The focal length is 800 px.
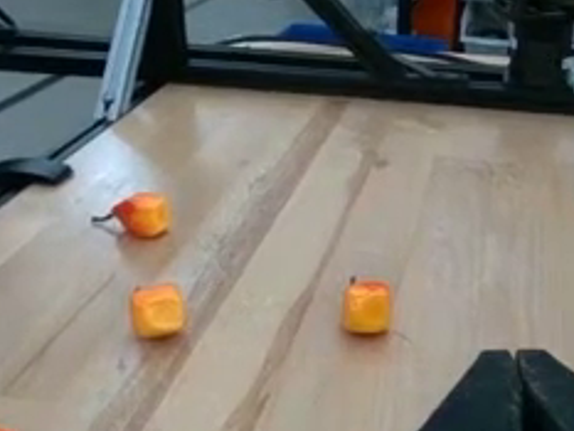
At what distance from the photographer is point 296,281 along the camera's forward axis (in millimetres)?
469

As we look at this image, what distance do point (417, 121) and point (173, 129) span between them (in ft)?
0.692

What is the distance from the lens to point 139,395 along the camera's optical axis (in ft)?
1.265

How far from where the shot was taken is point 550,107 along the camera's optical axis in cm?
72.0

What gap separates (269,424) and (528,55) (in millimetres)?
490

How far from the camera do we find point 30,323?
44.4 cm

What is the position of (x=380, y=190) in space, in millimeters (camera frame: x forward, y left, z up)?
(578, -70, 18)

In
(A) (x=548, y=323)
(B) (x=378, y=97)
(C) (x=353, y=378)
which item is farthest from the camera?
(B) (x=378, y=97)

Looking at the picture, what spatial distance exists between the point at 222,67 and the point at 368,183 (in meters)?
0.269

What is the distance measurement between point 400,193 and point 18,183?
0.272 metres

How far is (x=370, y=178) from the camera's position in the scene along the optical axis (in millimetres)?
601

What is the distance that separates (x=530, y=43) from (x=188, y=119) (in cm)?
31.8

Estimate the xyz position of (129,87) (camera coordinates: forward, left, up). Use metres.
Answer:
(0.754, 0.136, 0.114)

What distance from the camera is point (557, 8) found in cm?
68.7

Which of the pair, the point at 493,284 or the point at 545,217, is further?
the point at 545,217

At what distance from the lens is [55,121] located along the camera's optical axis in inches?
127.53

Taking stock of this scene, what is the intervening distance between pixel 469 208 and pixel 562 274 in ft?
0.334

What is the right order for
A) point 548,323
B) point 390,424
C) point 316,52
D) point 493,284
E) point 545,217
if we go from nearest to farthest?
point 390,424, point 548,323, point 493,284, point 545,217, point 316,52

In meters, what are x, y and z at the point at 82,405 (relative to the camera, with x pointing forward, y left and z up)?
(0.381, 0.091, -0.087)

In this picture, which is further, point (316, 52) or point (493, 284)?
point (316, 52)

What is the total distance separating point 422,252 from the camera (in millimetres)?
496

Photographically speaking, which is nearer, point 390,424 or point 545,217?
point 390,424

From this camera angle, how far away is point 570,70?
730 mm
